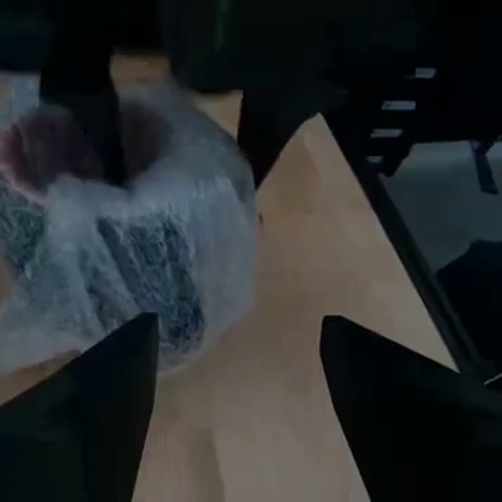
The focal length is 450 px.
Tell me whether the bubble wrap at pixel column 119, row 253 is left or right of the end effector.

left

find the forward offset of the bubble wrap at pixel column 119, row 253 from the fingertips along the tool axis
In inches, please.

approximately 2.8 inches

